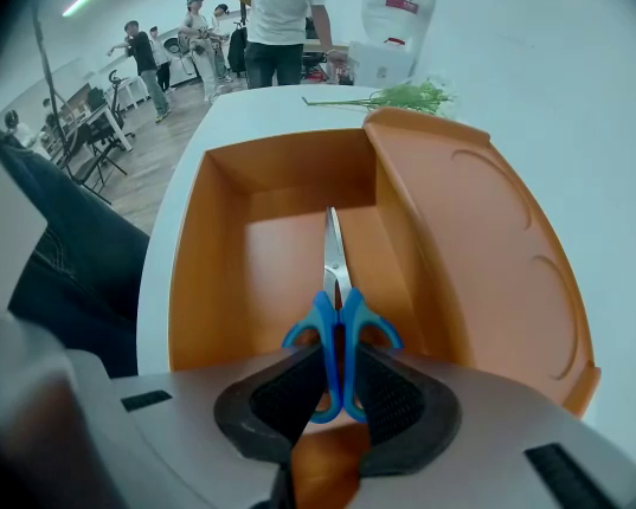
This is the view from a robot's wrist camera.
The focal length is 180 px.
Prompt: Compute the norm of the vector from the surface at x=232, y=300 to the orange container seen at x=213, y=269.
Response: Roughly 2.8 centimetres

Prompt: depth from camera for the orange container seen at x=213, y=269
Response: Roughly 12.7 centimetres

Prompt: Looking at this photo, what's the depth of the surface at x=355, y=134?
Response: Roughly 12.6 centimetres

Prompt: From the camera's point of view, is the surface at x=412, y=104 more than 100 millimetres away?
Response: Yes

